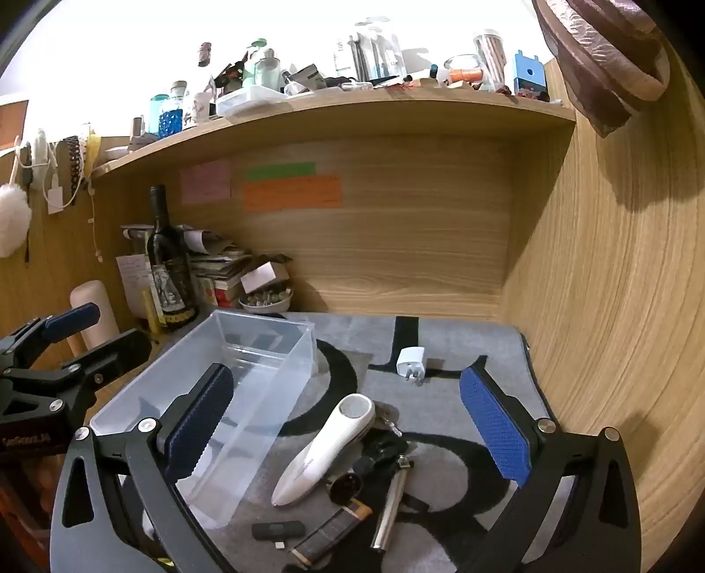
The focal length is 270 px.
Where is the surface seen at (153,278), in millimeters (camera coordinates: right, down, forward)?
(-341, -26, 394)

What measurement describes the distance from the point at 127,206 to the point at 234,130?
15.08 inches

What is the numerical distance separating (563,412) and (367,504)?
240 mm

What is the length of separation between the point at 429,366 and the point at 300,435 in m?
0.206

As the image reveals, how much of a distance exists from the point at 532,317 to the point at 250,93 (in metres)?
0.470

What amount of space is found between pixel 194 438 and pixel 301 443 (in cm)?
22.1

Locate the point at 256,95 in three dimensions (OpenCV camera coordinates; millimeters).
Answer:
(-95, -208, 220)

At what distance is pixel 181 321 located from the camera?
42.8 cm

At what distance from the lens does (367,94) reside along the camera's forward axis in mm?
220

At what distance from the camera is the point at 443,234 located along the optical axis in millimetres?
471

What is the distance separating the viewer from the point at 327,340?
44.3 centimetres

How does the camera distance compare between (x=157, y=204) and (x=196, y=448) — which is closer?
(x=196, y=448)

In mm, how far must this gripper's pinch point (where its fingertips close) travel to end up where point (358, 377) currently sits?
245

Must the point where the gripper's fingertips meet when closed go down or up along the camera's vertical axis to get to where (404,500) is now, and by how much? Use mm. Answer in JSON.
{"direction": "down", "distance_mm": 150}

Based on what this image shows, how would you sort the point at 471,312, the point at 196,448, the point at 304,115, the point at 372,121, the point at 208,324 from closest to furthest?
the point at 196,448 → the point at 304,115 → the point at 372,121 → the point at 208,324 → the point at 471,312

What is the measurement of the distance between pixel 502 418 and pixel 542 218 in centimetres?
35.7

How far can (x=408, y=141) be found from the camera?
416mm

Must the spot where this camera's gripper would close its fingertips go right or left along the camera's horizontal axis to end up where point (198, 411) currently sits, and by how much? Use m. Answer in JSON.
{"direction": "left", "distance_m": 0.050}

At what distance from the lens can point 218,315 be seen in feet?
1.245

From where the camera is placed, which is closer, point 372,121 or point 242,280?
point 372,121

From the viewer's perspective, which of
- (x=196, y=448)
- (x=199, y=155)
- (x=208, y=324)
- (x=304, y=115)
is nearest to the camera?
(x=196, y=448)

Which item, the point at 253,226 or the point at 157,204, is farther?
the point at 253,226

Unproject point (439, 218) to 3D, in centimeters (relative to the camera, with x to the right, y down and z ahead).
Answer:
(17.1, -13.5, 46.1)

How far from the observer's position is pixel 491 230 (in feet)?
1.459

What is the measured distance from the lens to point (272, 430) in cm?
25.3

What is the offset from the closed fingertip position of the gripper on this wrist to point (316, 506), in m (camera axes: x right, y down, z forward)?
(-0.028, 0.155, 0.058)

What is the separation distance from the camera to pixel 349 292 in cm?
55.2
